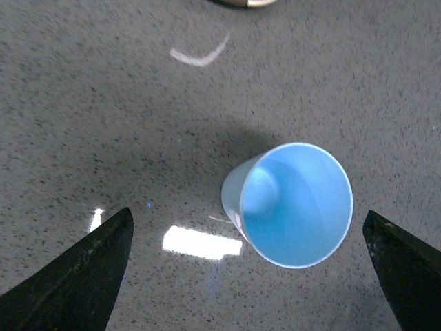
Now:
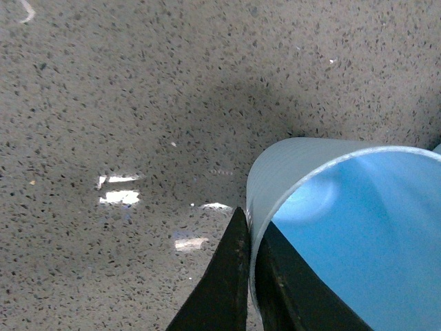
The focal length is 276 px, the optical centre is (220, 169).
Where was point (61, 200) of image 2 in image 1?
hidden
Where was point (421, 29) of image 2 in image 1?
out of view
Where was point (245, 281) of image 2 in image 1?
on the gripper
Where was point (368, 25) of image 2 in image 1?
out of view
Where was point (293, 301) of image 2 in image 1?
on the gripper
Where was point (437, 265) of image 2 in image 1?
out of view
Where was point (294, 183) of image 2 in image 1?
moved
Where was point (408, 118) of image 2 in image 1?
out of view
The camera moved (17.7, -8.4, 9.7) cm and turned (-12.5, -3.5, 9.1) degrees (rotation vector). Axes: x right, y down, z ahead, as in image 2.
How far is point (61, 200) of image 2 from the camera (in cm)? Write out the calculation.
Same point in image 1: hidden, so can't triangulate
Depth by eye ≈ 15.4 cm
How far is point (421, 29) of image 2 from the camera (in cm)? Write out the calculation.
Same point in image 1: out of view, so can't triangulate
Depth by eye ≈ 18.3 cm
